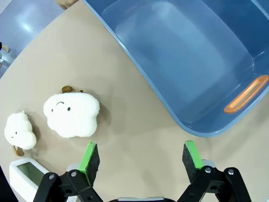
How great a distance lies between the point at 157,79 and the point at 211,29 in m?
0.135

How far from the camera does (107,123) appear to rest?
9.42 inches

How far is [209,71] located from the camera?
215 mm

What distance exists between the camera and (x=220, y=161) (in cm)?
20.5

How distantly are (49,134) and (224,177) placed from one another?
28.2 centimetres

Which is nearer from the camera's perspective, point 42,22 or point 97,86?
point 97,86

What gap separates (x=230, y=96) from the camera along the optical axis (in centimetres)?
20.1

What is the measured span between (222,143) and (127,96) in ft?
0.561

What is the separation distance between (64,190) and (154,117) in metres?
0.168

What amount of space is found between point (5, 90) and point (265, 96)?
0.574m

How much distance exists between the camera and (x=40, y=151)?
0.255 metres

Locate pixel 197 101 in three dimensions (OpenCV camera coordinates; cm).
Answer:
(9.4, -0.3, 21.4)

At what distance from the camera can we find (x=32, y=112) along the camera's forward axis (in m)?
0.266

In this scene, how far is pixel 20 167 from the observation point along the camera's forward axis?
0.205 meters

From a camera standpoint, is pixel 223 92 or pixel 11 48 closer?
pixel 223 92

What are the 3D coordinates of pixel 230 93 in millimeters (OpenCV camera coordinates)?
(151, -16, 206)

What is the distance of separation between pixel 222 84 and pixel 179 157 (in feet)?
0.431

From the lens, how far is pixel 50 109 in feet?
0.704

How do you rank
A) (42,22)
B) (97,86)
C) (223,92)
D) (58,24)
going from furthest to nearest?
(42,22), (58,24), (97,86), (223,92)

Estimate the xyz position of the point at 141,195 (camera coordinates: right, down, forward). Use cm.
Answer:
(1.2, 15.0, 21.8)

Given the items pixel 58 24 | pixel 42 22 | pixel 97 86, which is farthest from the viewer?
pixel 42 22

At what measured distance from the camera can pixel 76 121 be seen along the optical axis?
0.677 ft

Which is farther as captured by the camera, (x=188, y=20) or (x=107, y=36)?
(x=107, y=36)
